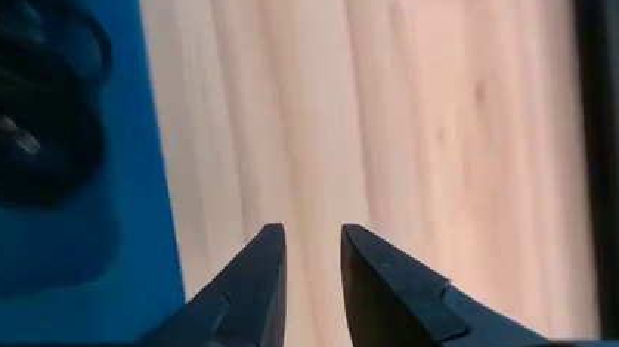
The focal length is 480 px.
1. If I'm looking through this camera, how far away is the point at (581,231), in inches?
10.4
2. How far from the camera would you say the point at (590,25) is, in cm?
25.2
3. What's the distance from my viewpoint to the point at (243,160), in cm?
18.5
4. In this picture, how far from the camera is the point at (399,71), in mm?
213
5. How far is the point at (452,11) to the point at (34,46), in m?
0.177
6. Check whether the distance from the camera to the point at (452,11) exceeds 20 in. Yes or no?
No
